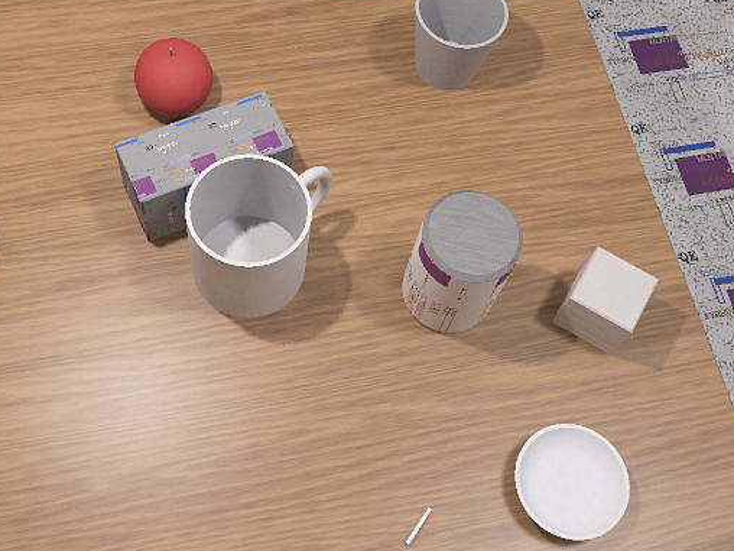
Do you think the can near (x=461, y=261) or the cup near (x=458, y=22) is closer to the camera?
the can
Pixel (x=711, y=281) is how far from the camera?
1609mm
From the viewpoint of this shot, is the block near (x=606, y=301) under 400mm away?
no
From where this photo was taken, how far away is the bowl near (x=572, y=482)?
778mm
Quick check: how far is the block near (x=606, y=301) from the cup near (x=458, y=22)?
294mm
